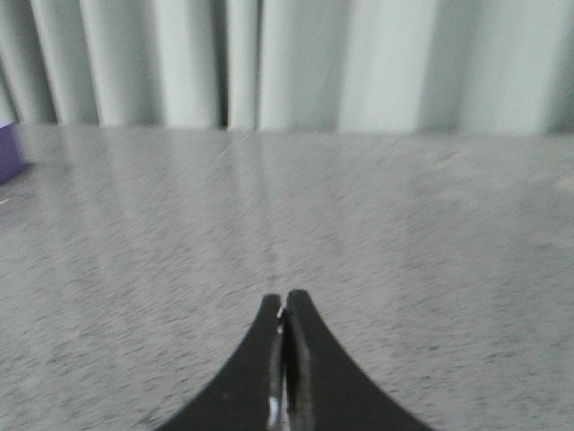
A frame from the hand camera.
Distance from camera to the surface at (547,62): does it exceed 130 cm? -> nope
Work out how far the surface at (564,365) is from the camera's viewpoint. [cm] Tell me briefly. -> Around 25.7 cm.
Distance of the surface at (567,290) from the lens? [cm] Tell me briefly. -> About 31.6 cm.
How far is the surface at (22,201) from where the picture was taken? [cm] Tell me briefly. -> Around 47.1 cm.
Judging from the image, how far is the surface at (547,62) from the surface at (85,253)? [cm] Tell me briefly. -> Best guess: 58.8 cm.
